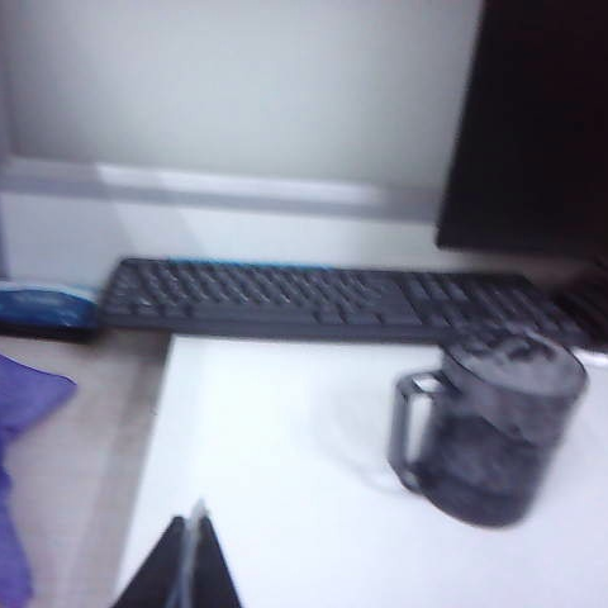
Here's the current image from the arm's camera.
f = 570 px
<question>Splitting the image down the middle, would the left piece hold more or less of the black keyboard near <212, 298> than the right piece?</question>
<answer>more</answer>
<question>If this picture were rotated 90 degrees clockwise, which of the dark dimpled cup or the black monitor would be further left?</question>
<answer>the dark dimpled cup</answer>
